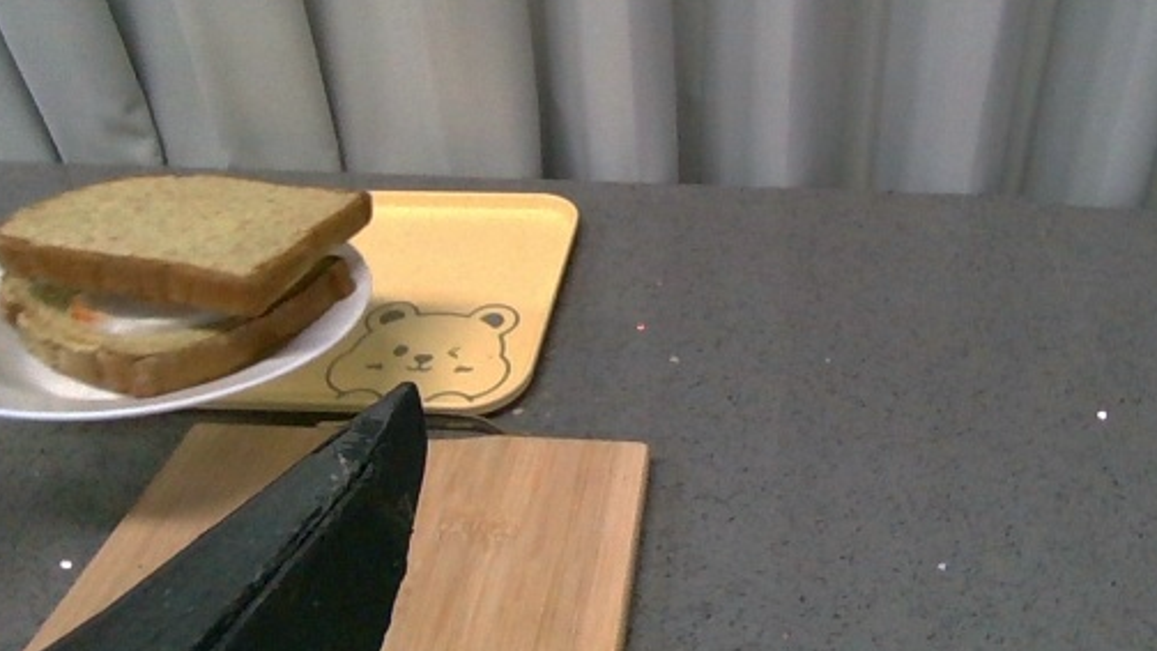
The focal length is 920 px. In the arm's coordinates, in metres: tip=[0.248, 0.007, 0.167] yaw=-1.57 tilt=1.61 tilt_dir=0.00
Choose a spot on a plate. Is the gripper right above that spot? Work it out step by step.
Plate: pixel (318, 325)
Spot straight below the gripper: below the picture
Offset right in the picture ~ -0.202 m
Offset up in the picture ~ 0.283 m
Picture right, in the arm's axes = (cos(yaw), sin(yaw)) = (cos(-1.57), sin(-1.57)) = (0.001, -1.000)
Picture up, in the arm's axes = (-sin(yaw), cos(yaw)) = (1.000, 0.001)
Move = offset right * picture right + offset up * picture up = -0.202 * (0.001, -1.000) + 0.283 * (1.000, 0.001) = (0.283, 0.202) m
Target = tip + move = (0.248, 0.007) + (0.283, 0.202) = (0.531, 0.209) m
Distance to move = sqrt(0.283**2 + 0.202**2) = 0.348 m
Lined up (within 0.02 m)? 0.348 >= 0.02, so no
